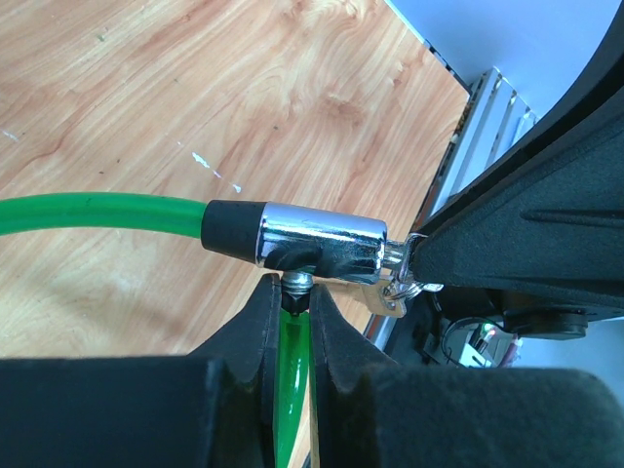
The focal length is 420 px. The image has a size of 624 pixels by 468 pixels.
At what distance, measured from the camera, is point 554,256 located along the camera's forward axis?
125mm

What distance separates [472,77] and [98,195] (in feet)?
1.766

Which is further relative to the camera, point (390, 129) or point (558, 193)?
point (390, 129)

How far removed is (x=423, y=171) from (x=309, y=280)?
315 millimetres

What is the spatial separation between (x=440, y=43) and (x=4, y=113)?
480mm

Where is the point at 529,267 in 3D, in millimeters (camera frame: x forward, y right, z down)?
(127, 65, 10)

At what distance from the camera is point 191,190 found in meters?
0.286

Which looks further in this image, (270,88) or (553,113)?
(270,88)

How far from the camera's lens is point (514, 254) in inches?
4.99

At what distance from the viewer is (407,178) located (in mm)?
402

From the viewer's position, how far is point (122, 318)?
245 millimetres

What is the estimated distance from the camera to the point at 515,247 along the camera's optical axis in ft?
0.412

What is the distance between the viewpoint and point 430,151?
16.86 inches

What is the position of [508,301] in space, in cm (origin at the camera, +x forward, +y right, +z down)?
(29.1, 13.4, 4.6)

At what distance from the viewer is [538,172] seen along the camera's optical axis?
0.118 metres

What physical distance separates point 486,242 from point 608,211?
33 millimetres

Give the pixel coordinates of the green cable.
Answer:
(44, 219)

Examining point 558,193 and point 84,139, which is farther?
point 84,139
